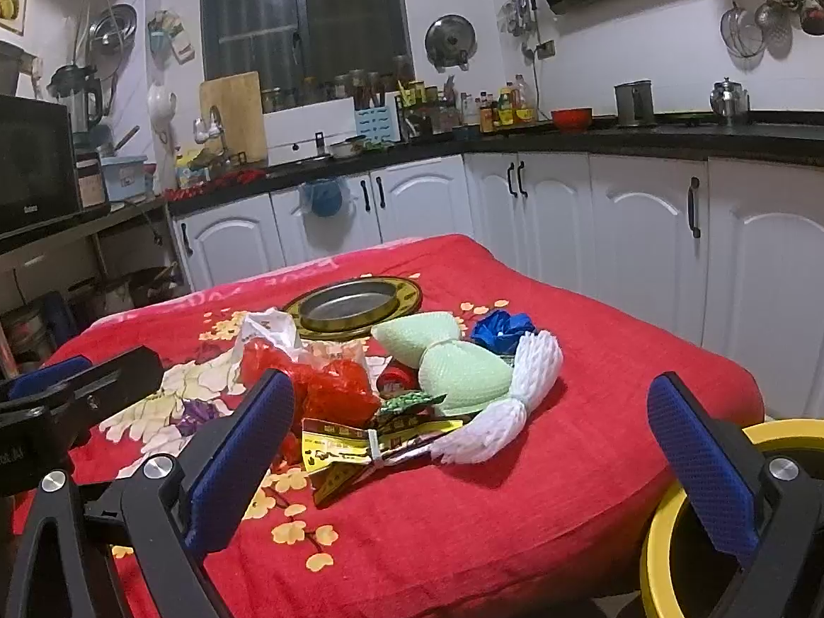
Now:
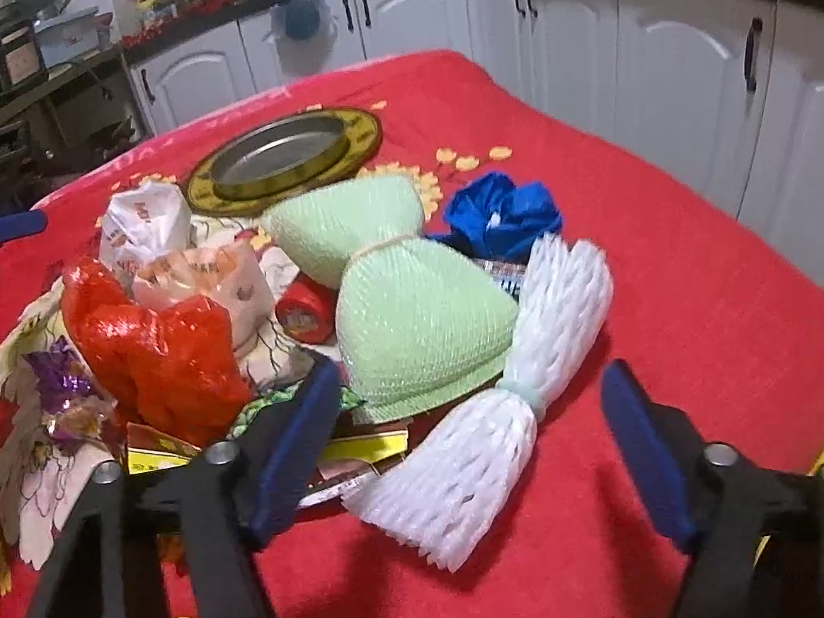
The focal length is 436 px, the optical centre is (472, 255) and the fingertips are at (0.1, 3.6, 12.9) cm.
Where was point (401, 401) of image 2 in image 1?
[458, 407]
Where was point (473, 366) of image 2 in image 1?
[493, 395]
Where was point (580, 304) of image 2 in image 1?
[543, 358]
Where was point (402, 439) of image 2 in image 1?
[459, 423]
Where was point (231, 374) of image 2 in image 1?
[372, 393]
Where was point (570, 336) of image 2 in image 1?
[539, 372]
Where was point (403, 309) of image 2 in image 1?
[458, 368]
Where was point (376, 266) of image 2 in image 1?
[441, 351]
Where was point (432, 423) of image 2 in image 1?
[475, 415]
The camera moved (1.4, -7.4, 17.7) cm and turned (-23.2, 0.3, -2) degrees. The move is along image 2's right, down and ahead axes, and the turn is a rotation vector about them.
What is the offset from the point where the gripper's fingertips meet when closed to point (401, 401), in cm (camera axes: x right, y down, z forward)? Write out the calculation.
Match in image 1: (458, 407)
Lens distortion: small
Corrected for the turn = (458, 407) rotated by (23.2, -0.3, 2) degrees = (454, 224)
Parallax in y = 224 - 401 = -177 px
Pixels from centre = 224 - 255 = -31 px
Depth = (focal length * move down - pixels from centre * move ahead) / parallax = (436 * (-7.4) - (-31) * 17.7) / (-177) = (-3226.4 - (-548.7)) / (-177) = -2677.7 / (-177) = 15.1 cm
Right of the camera ≈ -2.6 cm
Down from the camera ≈ 5.3 cm
From the fingertips = (right, down, depth) - fingertips = (-2.6, 5.3, 15.1) - (0.1, 3.6, 12.9) = (-2.7, 1.7, 2.2) cm
Would the fingertips close on that exact spot? no
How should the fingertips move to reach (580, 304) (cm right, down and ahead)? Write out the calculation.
Match in image 1: (543, 358)
Lens distortion: small
Corrected for the turn = (543, 358) rotated by (23.2, -0.3, 2) degrees = (539, 181)
Parallax in y = 181 - 304 = -123 px
Pixels from centre = 181 - 255 = -74 px
Depth = (focal length * move down - pixels from centre * move ahead) / parallax = (436 * (-7.4) - (-74) * 17.7) / (-123) = (-3226.4 - (-1309.8)) / (-123) = -1916.6 / (-123) = 15.6 cm
Right of the camera = (x - centre x) * depth / focal length = (580 - 472) * 15.6 / 436 = 3.9 cm
Down from the camera = (y - centre y) * depth / focal length = (304 - 255) * 15.6 / 436 = 1.8 cm
From the fingertips = (right, down, depth) - fingertips = (3.9, 1.8, 15.6) - (0.1, 3.6, 12.9) = (3.8, -1.8, 2.7) cm
Would the fingertips close on that exact spot? no
